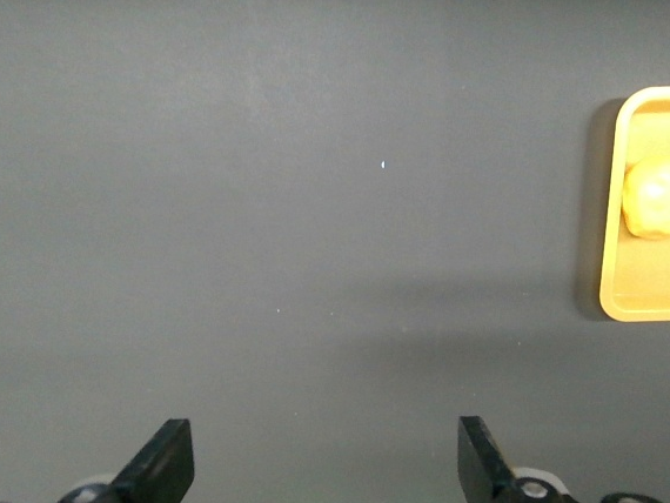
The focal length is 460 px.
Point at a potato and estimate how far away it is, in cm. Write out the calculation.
Pixel: (656, 200)
Edge pixels: (655, 158), (655, 239)
Apparent span = 239 - 158 = 81 px
Physical span ≈ 8.9 cm
Depth = focal length * physical span / apparent span = 460 * 8.9 / 81 = 50.5 cm
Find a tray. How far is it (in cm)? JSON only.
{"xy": [634, 296], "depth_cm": 56.1}
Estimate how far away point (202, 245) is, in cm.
55.6
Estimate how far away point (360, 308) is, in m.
0.573
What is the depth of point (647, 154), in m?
0.520
